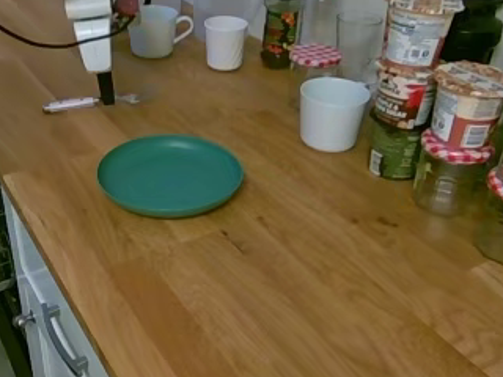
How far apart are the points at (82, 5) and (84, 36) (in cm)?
4.2
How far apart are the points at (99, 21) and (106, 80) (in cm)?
14.4
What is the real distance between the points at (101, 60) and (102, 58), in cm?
0.3
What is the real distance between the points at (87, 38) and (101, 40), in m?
0.020
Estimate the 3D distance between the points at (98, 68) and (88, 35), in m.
0.049
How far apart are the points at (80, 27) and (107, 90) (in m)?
0.161
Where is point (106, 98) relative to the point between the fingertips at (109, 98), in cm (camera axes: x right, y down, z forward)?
-0.4, 0.2, -1.1
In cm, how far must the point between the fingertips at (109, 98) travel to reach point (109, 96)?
1.3
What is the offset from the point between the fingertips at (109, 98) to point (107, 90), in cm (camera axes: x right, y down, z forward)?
0.0, -1.0, -2.2
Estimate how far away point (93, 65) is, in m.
0.873
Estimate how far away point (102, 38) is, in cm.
85.5
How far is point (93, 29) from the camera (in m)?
0.850
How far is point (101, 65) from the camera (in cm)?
87.4
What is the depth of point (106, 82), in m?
0.983
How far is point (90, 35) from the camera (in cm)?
85.2
